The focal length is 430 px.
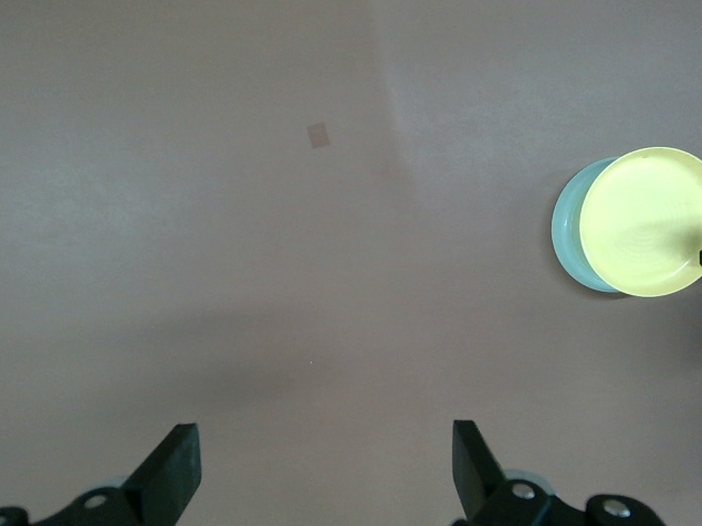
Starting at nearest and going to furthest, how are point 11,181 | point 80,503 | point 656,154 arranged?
point 80,503 < point 656,154 < point 11,181

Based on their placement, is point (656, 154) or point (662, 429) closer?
point (656, 154)

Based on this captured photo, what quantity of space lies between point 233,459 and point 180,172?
1.336 feet

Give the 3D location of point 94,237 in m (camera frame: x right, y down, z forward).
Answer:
(-0.345, -0.035, 0.575)

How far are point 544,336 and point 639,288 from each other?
13.2cm

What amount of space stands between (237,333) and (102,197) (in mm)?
254

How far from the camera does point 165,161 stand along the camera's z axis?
1.848 ft

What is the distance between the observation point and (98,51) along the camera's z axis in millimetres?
547

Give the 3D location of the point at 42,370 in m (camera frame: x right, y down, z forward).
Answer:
(-0.433, 0.151, 0.598)

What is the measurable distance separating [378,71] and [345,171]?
0.438 feet

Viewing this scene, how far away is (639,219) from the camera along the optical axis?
1.800 feet

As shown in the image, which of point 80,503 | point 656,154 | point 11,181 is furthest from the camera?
point 11,181

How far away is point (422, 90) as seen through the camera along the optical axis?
0.550 m

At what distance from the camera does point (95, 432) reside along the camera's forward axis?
1.996ft

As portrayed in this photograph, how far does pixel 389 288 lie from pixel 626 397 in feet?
1.221

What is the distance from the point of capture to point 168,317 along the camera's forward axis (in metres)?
0.588

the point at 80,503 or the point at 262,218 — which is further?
the point at 262,218

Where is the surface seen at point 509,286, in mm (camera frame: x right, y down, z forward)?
(215, 32, 579)

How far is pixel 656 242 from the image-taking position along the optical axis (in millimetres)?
552

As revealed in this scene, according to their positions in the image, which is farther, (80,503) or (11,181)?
(11,181)

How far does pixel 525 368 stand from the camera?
23.31 inches

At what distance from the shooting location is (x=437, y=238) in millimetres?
572

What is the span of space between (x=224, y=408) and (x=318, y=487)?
7.06 inches
